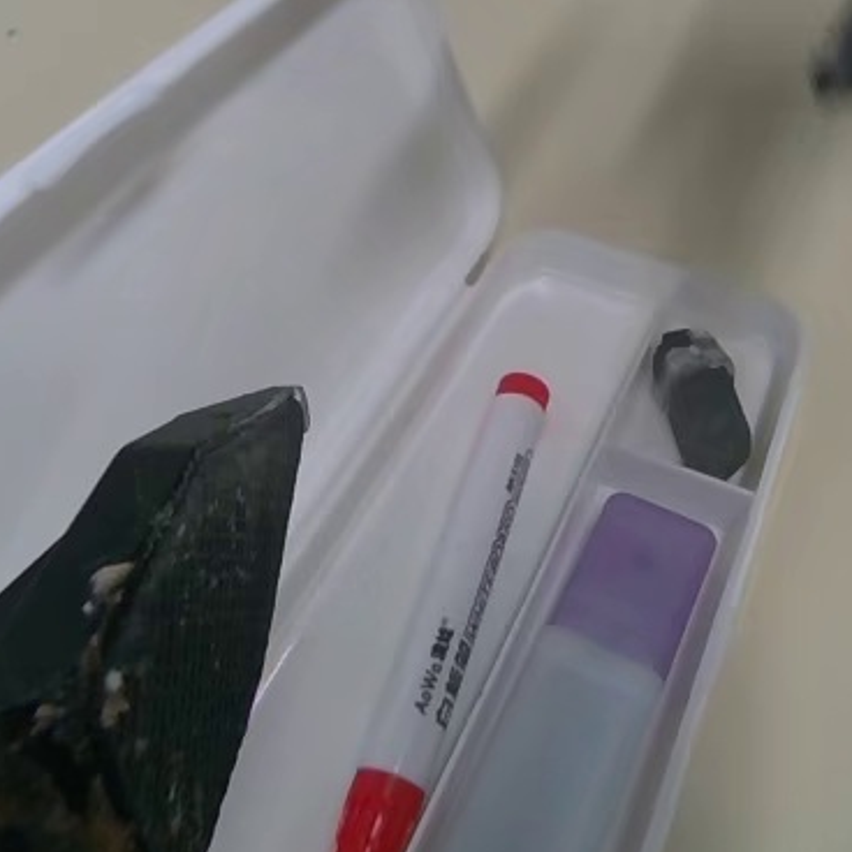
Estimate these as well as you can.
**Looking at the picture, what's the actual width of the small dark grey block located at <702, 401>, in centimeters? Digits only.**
1.8

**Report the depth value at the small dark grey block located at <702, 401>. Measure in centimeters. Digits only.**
22.8

